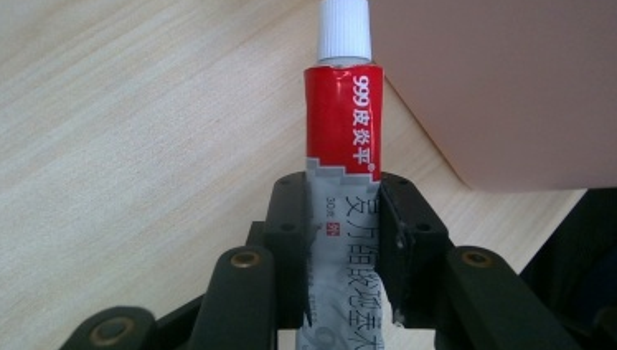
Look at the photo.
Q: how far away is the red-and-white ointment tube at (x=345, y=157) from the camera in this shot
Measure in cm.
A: Approximately 9.5 centimeters.
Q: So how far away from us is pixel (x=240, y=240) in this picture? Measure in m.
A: Approximately 0.161 meters.
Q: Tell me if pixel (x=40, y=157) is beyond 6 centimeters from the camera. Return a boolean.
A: True
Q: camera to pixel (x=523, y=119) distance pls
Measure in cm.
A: Approximately 14.0 centimeters.
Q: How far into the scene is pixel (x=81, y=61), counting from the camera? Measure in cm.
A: Approximately 14.8 centimeters.
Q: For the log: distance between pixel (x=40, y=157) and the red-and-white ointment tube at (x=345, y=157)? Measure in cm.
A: Approximately 12.5 centimeters.
